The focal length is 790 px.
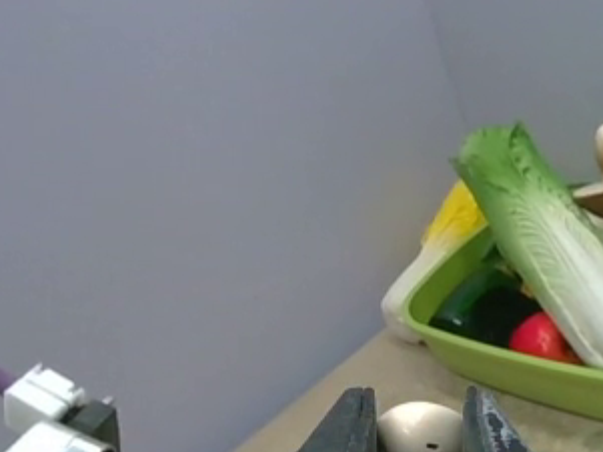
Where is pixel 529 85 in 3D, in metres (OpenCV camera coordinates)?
(0.256, -0.159, 0.876)

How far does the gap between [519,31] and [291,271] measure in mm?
361

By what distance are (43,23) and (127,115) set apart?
0.102 m

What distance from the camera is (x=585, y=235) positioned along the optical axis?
64.3 centimetres

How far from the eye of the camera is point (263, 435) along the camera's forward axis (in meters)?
0.852

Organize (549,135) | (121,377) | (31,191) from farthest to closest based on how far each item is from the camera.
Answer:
(549,135) → (121,377) → (31,191)

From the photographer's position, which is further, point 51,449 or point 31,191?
point 31,191

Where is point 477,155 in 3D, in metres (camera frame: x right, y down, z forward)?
(0.171, -0.069, 0.762)

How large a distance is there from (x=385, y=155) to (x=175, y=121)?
257 millimetres

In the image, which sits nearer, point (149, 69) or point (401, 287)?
point (149, 69)

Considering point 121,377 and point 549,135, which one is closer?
point 121,377

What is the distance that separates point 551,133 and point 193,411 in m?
0.503

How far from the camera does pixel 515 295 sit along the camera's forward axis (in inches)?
29.39

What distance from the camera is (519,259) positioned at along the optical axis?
682 mm

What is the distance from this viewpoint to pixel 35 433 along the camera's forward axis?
0.224m

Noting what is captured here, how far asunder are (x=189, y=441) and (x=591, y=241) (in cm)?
47.2

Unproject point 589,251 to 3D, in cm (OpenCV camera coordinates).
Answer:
(23.9, 1.9, 63.0)

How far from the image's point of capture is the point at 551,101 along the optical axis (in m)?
0.860

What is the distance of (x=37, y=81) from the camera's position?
0.740 metres

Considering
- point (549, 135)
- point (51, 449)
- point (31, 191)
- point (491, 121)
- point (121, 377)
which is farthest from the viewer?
point (491, 121)

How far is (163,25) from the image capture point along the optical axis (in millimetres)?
791

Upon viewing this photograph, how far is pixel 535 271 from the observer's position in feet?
2.159

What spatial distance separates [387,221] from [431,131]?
0.126m
